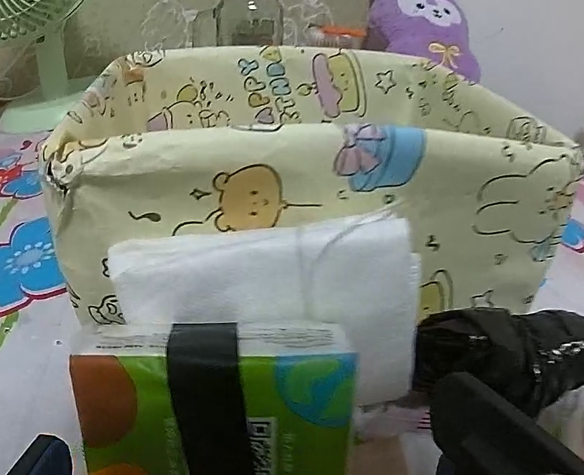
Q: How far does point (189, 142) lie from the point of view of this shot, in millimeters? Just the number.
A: 113
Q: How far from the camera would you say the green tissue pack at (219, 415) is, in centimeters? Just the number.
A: 9.8
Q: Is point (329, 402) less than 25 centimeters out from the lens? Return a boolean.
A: true
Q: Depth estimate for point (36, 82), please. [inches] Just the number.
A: 21.3
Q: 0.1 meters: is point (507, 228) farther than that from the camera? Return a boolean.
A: true
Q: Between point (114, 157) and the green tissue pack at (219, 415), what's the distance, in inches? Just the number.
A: 2.8
